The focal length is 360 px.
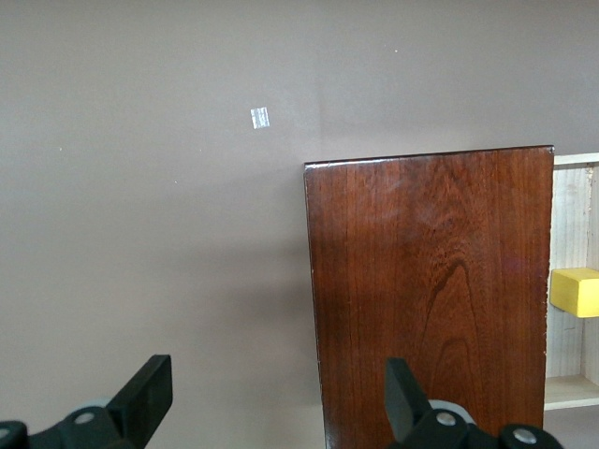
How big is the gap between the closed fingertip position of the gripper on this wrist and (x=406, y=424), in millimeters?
65

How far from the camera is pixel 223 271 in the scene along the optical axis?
0.598 metres

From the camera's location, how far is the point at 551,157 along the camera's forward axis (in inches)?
14.50

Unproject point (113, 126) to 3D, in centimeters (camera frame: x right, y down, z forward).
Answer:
(-29.1, -15.7, 55.6)

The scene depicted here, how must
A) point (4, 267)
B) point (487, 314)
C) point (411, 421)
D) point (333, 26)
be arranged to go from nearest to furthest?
1. point (411, 421)
2. point (487, 314)
3. point (333, 26)
4. point (4, 267)

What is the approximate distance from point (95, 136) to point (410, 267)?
0.503 metres

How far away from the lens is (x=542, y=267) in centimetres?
38.7

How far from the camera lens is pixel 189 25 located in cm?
53.3

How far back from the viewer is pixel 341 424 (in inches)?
16.27

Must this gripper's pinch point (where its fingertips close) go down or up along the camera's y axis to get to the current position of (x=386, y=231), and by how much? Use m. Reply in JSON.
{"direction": "up", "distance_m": 0.059}

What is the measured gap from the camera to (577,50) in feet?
1.802

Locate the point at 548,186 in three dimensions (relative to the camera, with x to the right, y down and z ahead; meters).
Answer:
(0.256, -0.044, 0.373)

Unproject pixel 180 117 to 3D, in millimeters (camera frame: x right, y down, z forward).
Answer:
(-188, -171, 555)

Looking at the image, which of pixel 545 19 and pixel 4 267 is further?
pixel 4 267

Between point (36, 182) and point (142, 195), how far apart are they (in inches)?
6.58

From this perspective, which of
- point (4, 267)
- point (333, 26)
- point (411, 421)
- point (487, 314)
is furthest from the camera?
point (4, 267)

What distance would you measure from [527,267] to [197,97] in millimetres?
498

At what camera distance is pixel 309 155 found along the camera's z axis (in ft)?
1.865

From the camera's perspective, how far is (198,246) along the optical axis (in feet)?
1.935

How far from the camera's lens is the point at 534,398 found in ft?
1.360

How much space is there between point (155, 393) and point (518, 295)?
0.388 m

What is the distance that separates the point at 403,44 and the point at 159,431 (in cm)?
76.9

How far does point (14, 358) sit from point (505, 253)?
77.3 centimetres

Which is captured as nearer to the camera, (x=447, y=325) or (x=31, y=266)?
(x=447, y=325)

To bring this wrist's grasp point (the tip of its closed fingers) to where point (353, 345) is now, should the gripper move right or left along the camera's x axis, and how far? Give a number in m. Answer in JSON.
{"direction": "right", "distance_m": 0.066}

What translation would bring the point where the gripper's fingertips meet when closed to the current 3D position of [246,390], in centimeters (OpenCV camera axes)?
(-8.8, 22.3, 47.1)
